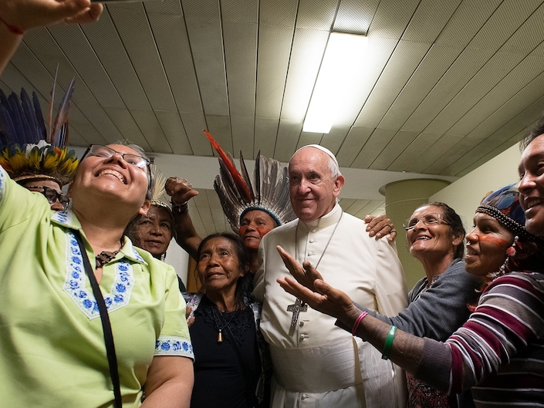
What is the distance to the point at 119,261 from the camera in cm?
104

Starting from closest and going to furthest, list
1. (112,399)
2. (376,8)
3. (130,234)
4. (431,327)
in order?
(112,399) < (431,327) < (130,234) < (376,8)

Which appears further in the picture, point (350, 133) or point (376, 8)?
point (350, 133)

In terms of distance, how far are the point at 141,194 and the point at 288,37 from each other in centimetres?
198

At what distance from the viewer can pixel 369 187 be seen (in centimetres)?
531

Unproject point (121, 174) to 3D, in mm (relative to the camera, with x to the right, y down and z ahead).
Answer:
(-395, -77, 1101)

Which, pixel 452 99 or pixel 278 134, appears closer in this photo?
pixel 452 99

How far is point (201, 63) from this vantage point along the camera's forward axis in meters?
3.06

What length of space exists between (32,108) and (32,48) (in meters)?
1.58

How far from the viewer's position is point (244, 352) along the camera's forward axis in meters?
1.65

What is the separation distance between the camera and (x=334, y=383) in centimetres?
153

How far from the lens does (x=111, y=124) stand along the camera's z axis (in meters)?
4.06

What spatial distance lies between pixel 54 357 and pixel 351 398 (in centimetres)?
110

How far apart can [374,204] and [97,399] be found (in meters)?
5.58

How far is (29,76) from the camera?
3337 mm

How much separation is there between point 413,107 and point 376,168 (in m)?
1.47

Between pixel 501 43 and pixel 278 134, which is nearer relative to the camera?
pixel 501 43

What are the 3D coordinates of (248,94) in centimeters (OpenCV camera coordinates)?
(-19, -93, 342)

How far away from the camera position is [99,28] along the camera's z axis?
2760 mm

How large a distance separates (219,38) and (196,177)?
238 cm

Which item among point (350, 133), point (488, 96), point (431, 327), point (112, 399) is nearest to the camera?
point (112, 399)

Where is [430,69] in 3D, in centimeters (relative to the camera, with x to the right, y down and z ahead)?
(123, -103, 293)

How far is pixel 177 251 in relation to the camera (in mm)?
6402
